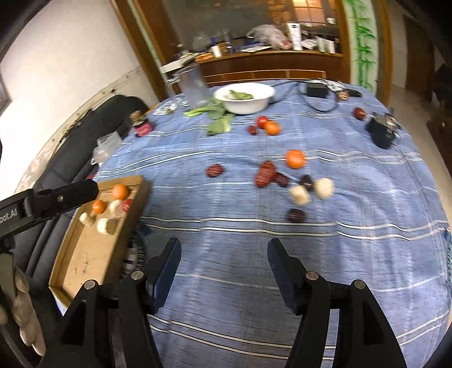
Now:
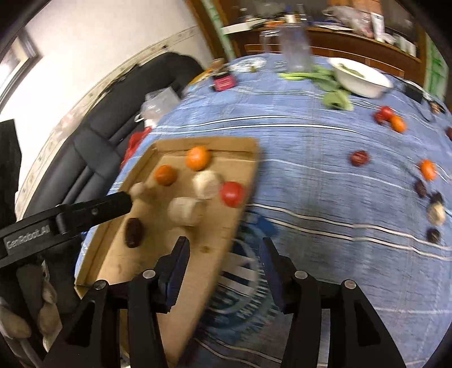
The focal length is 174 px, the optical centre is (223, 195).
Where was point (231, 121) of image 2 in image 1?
[139, 163]
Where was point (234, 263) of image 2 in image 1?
[128, 252]
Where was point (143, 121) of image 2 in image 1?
[97, 164]
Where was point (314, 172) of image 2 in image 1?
[179, 190]
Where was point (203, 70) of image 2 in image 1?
[148, 108]
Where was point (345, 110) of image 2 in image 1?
[222, 133]
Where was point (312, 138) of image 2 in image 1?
[183, 165]
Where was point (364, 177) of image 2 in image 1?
[216, 183]
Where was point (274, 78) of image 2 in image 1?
[181, 117]
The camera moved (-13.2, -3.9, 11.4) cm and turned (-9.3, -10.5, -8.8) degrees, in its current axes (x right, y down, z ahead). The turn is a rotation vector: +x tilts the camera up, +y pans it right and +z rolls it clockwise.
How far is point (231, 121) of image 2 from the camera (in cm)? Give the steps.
In image 1: (139, 163)
Lens distortion: too large to triangulate
Depth by eye ~ 28.7 cm
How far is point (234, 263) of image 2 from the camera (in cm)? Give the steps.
In image 1: (128, 252)
Lens distortion: too large to triangulate
Depth by eye ~ 17.2 cm
